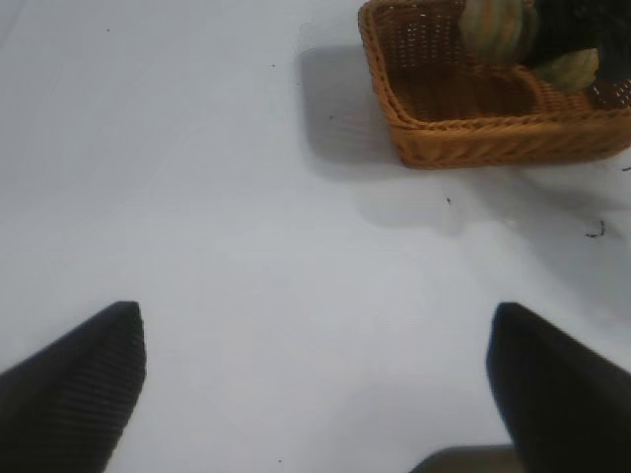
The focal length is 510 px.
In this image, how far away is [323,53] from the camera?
0.543 metres

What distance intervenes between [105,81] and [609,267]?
0.485 meters

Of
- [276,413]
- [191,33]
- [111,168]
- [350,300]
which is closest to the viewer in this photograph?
[276,413]

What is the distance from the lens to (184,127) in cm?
47.5

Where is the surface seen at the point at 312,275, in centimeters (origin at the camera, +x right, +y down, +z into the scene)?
(-0.7, 3.9, 38.5)

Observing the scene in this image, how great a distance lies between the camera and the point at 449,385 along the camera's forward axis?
0.338m

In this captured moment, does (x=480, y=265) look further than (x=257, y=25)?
No

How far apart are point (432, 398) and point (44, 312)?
0.903ft

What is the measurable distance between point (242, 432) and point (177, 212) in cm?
18.4

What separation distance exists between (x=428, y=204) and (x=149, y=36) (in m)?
0.355

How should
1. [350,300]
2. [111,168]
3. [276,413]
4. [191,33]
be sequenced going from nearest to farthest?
1. [276,413]
2. [350,300]
3. [111,168]
4. [191,33]

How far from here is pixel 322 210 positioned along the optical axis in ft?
1.385

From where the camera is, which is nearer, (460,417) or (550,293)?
(460,417)

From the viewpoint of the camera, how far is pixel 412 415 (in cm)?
32.6

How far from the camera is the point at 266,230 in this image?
410 millimetres

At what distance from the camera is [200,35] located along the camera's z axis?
0.555 m

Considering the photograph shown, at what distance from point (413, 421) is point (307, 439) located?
68 mm

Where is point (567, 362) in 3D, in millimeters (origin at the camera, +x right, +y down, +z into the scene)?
(44, 25, 92)

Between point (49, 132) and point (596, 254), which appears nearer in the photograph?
point (596, 254)

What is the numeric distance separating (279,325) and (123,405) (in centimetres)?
25.1

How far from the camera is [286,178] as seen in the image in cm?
44.2

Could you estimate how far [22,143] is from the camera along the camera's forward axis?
45.8 cm

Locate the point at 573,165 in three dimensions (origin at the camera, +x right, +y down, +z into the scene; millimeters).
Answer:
(223, -52, 455)
